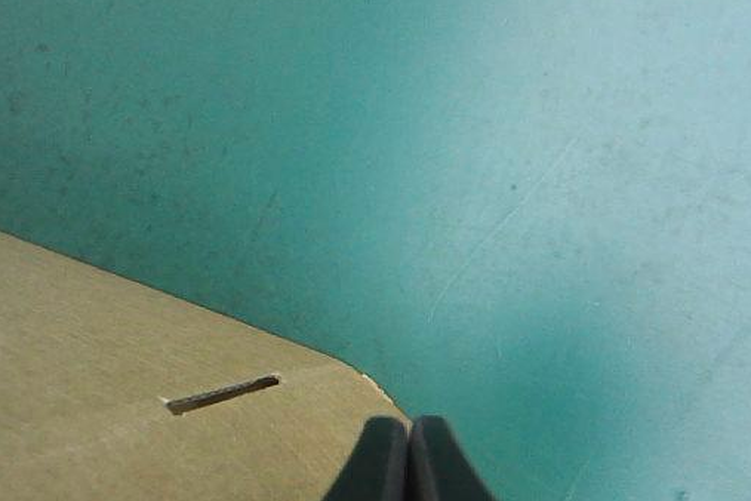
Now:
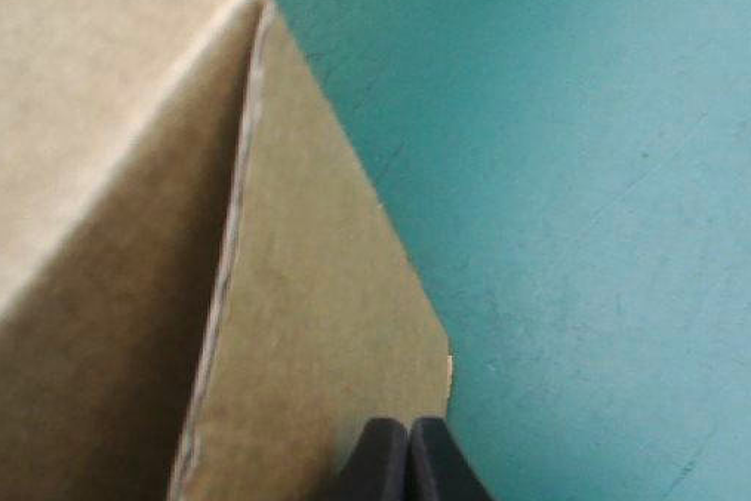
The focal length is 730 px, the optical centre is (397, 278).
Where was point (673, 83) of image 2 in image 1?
[535, 105]
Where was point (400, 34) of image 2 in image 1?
[256, 67]
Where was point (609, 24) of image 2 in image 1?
[467, 42]
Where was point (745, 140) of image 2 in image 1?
[610, 163]
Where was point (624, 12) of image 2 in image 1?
[481, 27]
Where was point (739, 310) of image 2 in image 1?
[611, 341]
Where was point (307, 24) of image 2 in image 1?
[159, 62]
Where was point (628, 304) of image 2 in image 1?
[508, 342]
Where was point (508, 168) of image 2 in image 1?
[382, 209]
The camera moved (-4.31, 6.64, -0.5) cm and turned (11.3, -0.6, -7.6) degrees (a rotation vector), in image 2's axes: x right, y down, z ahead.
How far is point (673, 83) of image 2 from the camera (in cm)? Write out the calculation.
Same point in image 1: (535, 105)
Lens distortion: small
With the camera's turn undone = (535, 105) rotated by (-11.3, 0.6, 7.6) degrees = (551, 271)
Disparity in y = 271 - 83 = 188 px
Pixels from centre = 271 - 278 = -7 px
Depth = (focal length × move down - pixels from centre × move ahead) / disparity = (730 × 6.64 - (-7) × (-0.5)) / 188 = (4847.2 - 3.5) / 188 = 4843.7 / 188 = 25.8 cm
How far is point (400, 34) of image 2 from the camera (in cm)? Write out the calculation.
Same point in image 1: (256, 67)
Lens distortion: small
With the camera's turn undone = (256, 67) rotated by (-11.3, 0.6, 7.6) degrees = (288, 201)
Disparity in y = 201 - 34 = 167 px
Pixels from centre = 201 - 278 = -77 px
Depth = (focal length × move down - pixels from centre × move ahead) / disparity = (730 × 6.64 - (-77) × (-0.5)) / 167 = (4847.2 - 38.5) / 167 = 4808.7 / 167 = 28.8 cm
